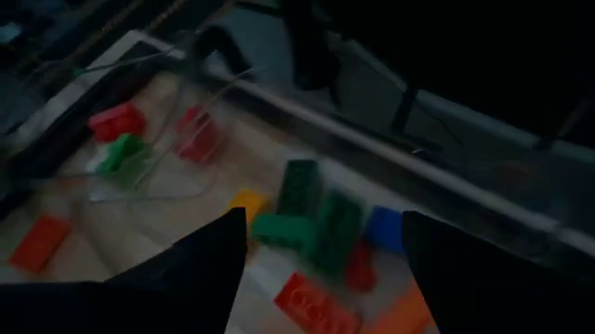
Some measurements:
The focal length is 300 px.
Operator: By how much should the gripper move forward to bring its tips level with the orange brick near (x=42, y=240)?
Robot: 8.4 in
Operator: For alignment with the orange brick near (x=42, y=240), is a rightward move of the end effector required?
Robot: No
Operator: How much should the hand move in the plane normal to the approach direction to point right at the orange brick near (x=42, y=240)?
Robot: Left 12.9 in, then down 6.2 in
